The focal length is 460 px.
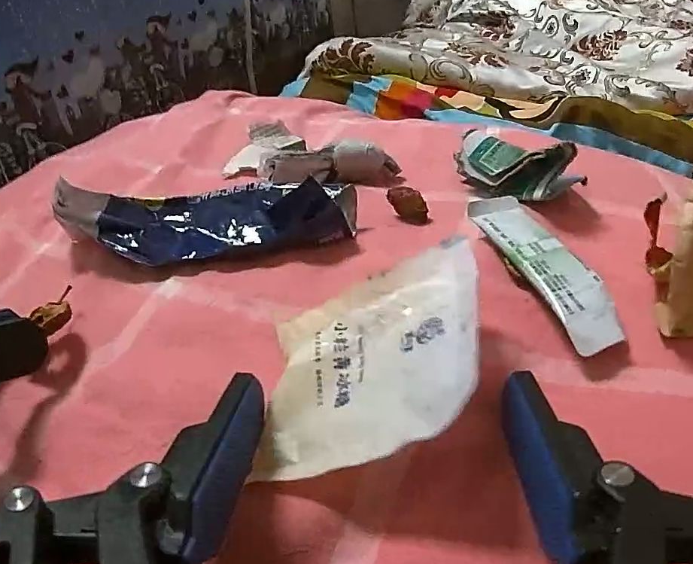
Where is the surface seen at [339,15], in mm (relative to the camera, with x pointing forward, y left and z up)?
(1895, 48, 1234)

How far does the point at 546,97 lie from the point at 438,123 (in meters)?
0.465

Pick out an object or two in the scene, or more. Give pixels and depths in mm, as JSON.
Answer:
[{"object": "white-green tube wrapper", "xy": [552, 271], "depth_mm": 140}, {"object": "blue foil bag", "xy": [206, 226], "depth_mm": 197}, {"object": "small brown pit", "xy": [409, 203], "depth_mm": 199}, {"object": "green packet", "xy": [511, 162], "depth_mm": 203}, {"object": "crumpled grey wrapper", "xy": [341, 162], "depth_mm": 231}, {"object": "white plastic pouch", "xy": [387, 361], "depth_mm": 113}]

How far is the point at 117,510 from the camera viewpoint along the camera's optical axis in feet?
0.223

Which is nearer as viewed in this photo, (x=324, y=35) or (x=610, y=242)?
(x=610, y=242)

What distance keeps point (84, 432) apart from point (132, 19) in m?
1.053

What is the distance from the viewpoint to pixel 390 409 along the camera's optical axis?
10.4 cm

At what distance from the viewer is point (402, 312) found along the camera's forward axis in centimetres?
12.0

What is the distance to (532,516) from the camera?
3.30 inches

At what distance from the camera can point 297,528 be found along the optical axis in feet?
0.316

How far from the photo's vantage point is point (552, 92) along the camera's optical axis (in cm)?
64.4

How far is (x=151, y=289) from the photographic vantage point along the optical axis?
180 mm

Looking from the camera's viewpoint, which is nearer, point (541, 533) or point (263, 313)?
point (541, 533)

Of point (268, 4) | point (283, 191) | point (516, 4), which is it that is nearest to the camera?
point (283, 191)

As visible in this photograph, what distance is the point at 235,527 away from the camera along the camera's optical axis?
9.7cm

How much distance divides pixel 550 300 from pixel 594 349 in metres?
0.021

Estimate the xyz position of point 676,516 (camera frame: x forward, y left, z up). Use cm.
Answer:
(6.2, -6.1, -4.5)

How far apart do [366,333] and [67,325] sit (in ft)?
0.425
